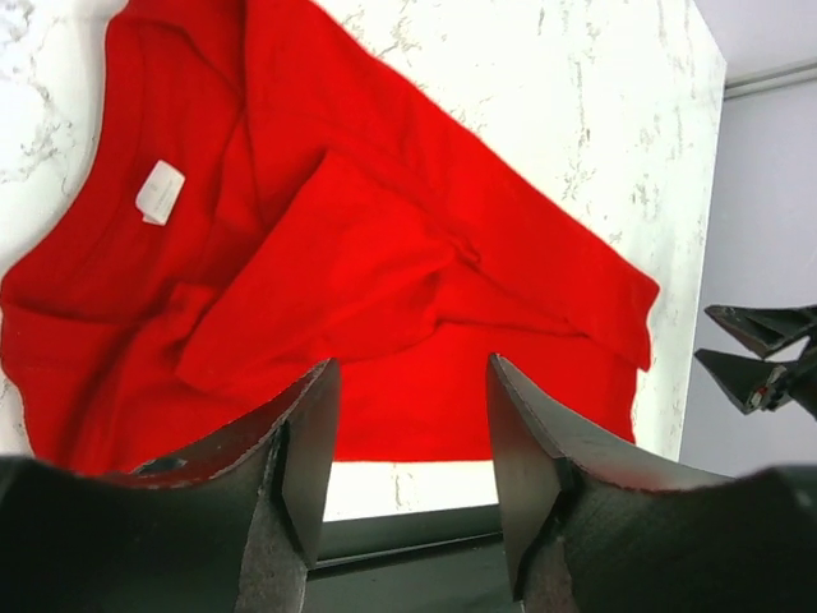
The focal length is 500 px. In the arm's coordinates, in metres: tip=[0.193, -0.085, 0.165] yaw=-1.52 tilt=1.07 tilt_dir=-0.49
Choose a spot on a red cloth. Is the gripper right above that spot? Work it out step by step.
Red cloth: at (347, 226)
Where the gripper would land: (211, 337)
Error right in the picture ≈ 0.086 m
Error up in the picture ≈ 0.065 m
Picture right, in the arm's axes = (cos(yaw), sin(yaw)) = (cos(-1.52), sin(-1.52)) = (0.051, -0.999)
Picture up, in the arm's axes = (-sin(yaw), cos(yaw)) = (0.999, 0.051)
Move = error right × picture right + error up × picture up = 0.086 × (0.051, -0.999) + 0.065 × (0.999, 0.051) = (0.069, -0.083) m
Target = tip + move = (0.193, -0.085) + (0.069, -0.083) = (0.262, -0.168) m
Distance to move = √(0.069² + (-0.083)²) = 0.108 m
Lined up (within 0.02 m)? 0.108 ≥ 0.02, so no
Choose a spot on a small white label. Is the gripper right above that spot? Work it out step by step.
Small white label: at (157, 197)
Where the gripper would land: (211, 337)
Error right in the picture ≈ -0.027 m
Error up in the picture ≈ 0.069 m
Picture right, in the arm's axes = (cos(yaw), sin(yaw)) = (cos(-1.52), sin(-1.52)) = (0.051, -0.999)
Picture up, in the arm's axes = (-sin(yaw), cos(yaw)) = (0.999, 0.051)
Move = error right × picture right + error up × picture up = -0.027 × (0.051, -0.999) + 0.069 × (0.999, 0.051) = (0.068, 0.030) m
Target = tip + move = (0.193, -0.085) + (0.068, 0.030) = (0.261, -0.055) m
Distance to move = √(0.068² + 0.030²) = 0.074 m
Lined up (within 0.02 m)? 0.074 ≥ 0.02, so no
